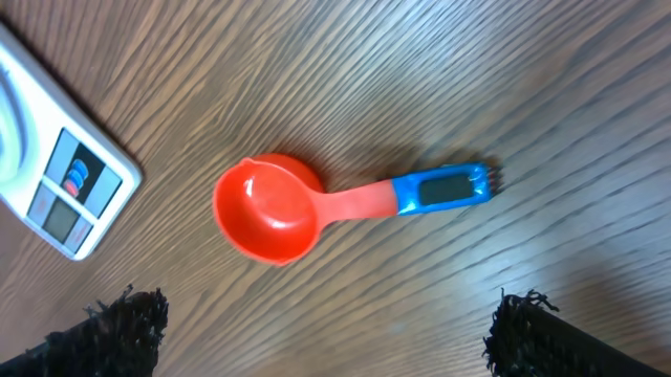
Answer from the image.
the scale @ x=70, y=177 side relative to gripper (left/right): left
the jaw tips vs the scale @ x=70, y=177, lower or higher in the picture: lower
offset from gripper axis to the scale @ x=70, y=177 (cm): 21.1 left, 3.4 down
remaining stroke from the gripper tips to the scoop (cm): 11.5
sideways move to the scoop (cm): 3.7 left
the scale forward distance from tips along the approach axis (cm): 17.5
